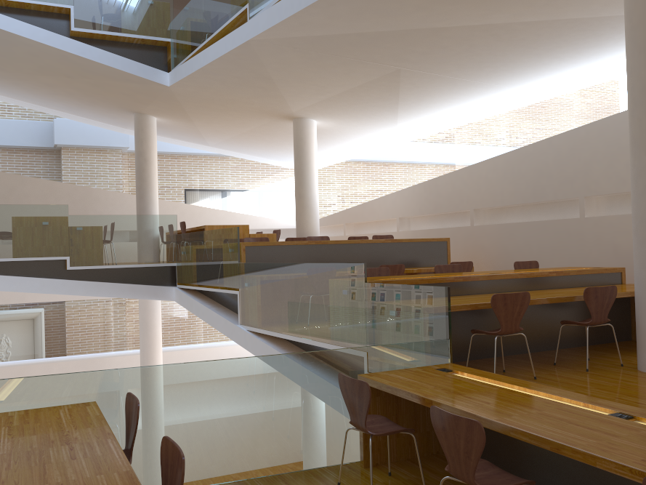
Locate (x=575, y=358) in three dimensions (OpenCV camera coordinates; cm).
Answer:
(233, 107, 594)

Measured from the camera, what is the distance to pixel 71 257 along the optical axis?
9602mm

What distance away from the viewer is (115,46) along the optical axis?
10216 mm

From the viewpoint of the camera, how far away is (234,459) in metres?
4.05

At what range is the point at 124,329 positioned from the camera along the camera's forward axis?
47.3 feet

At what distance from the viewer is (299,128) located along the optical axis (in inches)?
455

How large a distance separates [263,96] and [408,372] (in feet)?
22.8

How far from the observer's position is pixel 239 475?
4.06 m

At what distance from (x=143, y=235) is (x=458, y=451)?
8.03 meters

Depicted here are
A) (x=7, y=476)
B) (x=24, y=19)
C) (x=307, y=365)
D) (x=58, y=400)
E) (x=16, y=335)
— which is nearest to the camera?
(x=7, y=476)

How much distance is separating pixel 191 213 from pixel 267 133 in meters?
3.05

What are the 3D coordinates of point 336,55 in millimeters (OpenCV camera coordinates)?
(161, -2296, 7914)

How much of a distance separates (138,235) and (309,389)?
6.51 metres

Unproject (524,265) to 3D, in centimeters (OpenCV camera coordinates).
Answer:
(243, 28, 776)

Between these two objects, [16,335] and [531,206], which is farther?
[16,335]

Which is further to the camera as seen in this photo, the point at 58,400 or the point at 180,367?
the point at 180,367

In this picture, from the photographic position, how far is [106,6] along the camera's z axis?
991 centimetres

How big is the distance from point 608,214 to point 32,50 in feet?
28.4

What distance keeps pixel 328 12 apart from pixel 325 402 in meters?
3.99

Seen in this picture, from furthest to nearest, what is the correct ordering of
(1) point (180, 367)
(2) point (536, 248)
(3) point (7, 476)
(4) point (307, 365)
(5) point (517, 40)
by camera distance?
(2) point (536, 248) > (5) point (517, 40) > (4) point (307, 365) > (1) point (180, 367) > (3) point (7, 476)

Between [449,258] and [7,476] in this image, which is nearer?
[7,476]

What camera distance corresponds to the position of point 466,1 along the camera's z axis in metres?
6.02

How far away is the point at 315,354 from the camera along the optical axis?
4.26 metres
